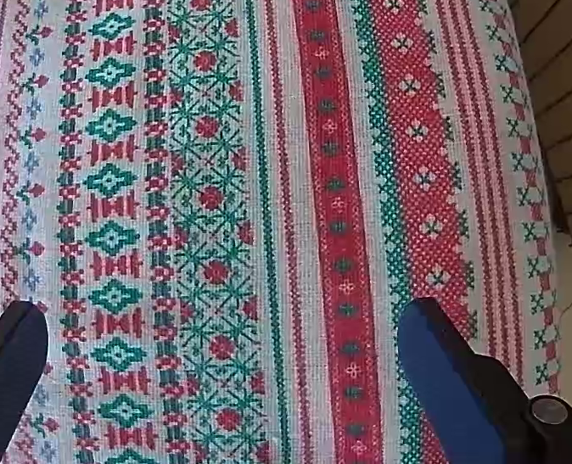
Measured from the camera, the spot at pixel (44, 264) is 15.2 centimeters away.
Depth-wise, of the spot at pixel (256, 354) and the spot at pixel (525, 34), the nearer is the spot at pixel (256, 354).
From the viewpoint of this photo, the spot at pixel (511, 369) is 14.5 centimeters away.
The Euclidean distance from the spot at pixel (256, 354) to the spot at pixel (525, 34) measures 36.6 centimeters.
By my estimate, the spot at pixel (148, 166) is 15.4 centimeters from the camera.
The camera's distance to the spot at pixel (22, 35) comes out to 15.8 centimeters.
